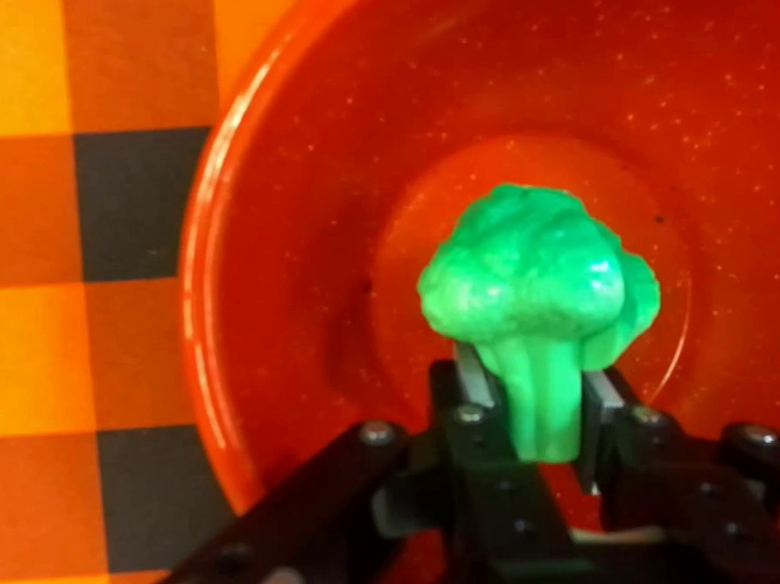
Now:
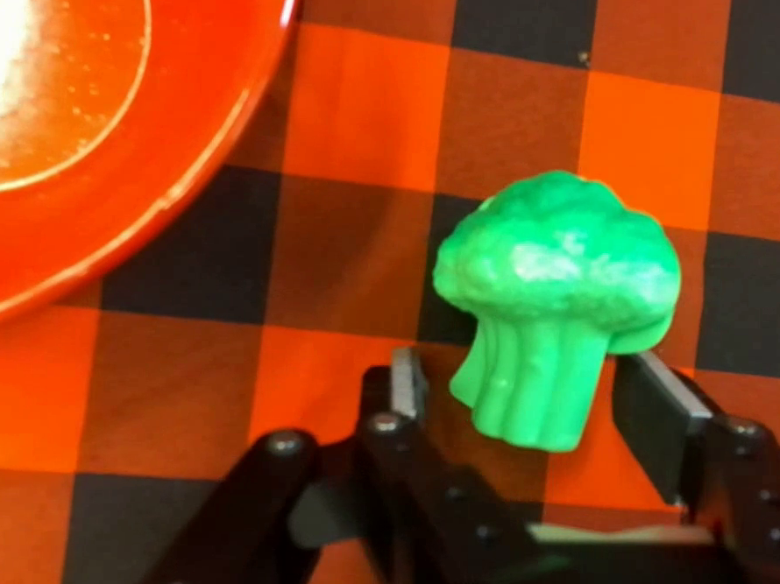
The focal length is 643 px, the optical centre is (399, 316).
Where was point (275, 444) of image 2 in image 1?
on the gripper
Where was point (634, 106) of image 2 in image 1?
out of view
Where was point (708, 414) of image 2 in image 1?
on the gripper
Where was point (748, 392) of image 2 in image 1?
out of view
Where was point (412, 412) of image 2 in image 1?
on the gripper
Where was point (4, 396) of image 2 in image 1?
out of view
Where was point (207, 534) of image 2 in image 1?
on the gripper
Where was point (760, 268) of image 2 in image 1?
out of view
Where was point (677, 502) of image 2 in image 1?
on the gripper
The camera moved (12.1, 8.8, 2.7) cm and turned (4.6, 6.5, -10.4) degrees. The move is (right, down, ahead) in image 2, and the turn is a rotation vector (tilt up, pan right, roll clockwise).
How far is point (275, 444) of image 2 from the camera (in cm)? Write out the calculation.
Match in image 1: it moves with the camera, so can't triangulate
Depth by eye ≈ 11.4 cm
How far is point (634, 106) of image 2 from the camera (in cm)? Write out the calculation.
Match in image 1: out of view, so can't triangulate
Depth by eye ≈ 18.6 cm
